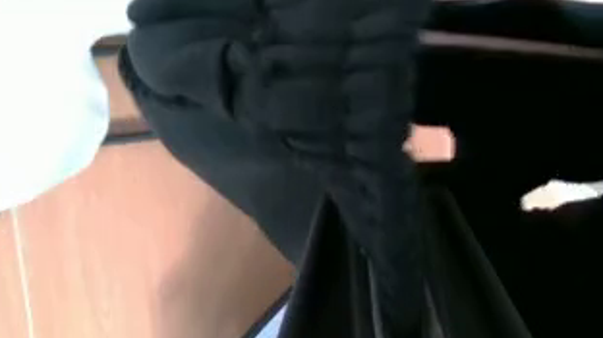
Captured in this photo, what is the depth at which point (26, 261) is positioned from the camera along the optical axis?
1275mm

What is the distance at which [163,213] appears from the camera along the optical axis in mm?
1278

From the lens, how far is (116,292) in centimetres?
127.0

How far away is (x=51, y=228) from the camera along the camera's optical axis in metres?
1.278

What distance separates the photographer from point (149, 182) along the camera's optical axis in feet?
4.201

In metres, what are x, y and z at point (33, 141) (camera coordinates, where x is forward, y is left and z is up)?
(0.643, 0.266, 0.025)

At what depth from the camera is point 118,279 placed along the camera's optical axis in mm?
1272

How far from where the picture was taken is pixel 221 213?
127.6cm

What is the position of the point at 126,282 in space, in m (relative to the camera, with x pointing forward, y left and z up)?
(1.272, 0.352, -0.232)

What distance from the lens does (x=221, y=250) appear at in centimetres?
127.5

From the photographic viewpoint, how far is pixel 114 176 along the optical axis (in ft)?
4.205
